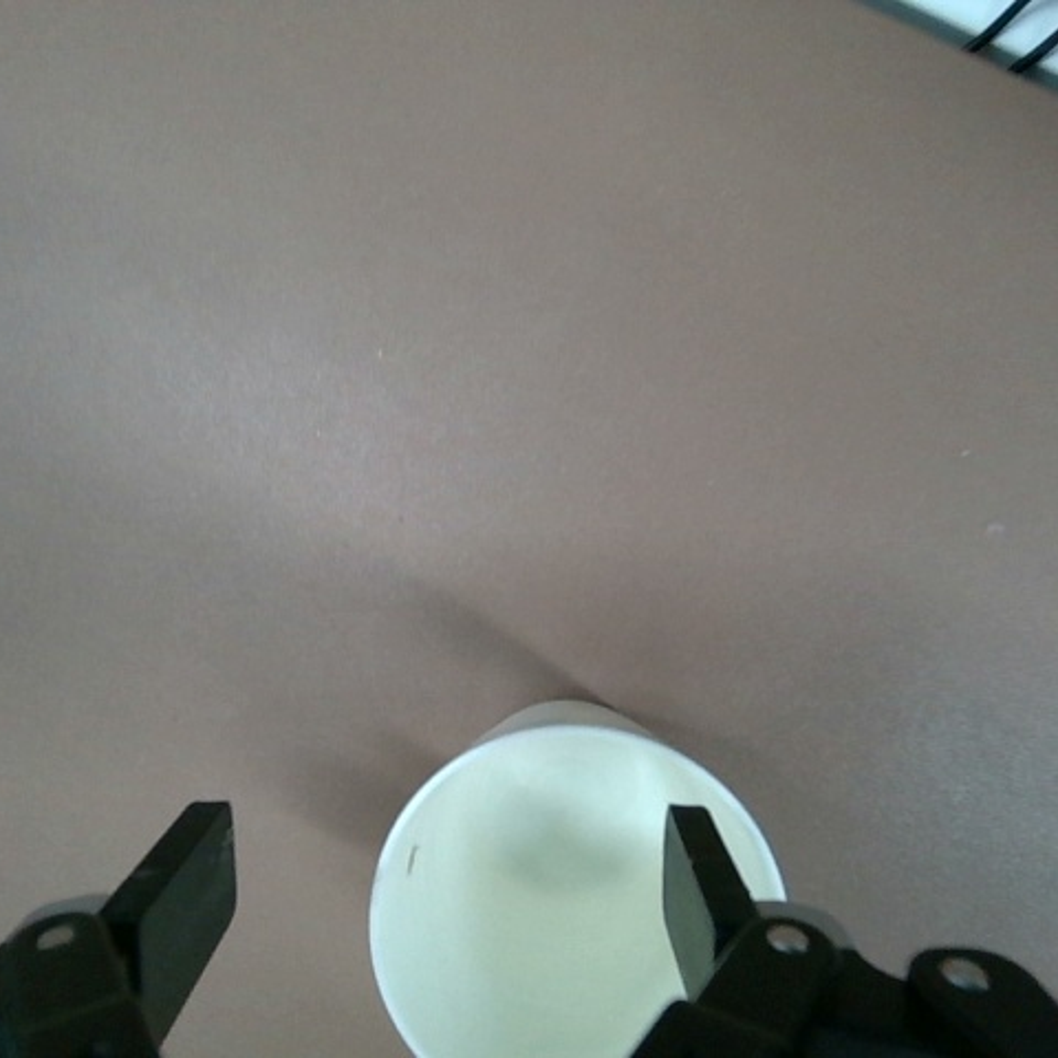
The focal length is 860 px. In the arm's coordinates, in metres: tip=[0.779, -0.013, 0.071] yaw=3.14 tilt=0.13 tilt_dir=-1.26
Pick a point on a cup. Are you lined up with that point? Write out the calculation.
Cup: pixel (466, 981)
Going straight down, the gripper lands at: (475, 772)
Gap right in the image ≈ 0.002 m
Gap up in the image ≈ -0.030 m
Image right, in the arm's axes = (cos(yaw), sin(yaw)) = (cos(3.14), sin(3.14)) = (-1.000, 0.002)
Image up, in the arm's axes = (-sin(yaw), cos(yaw)) = (-0.002, -1.000)
Move = gap right * image right + gap up * image up = 0.002 * (-1.000, 0.002) + (-0.030) * (-0.002, -1.000) = (-0.002, 0.030) m
Target = tip + move = (0.779, -0.013) + (-0.002, 0.030) = (0.777, 0.017) m
Length of the move = sqrt((-0.002)^2 + 0.030^2) = 0.030 m
Lined up (within 0.02 m)? 0.030 >= 0.02, so no
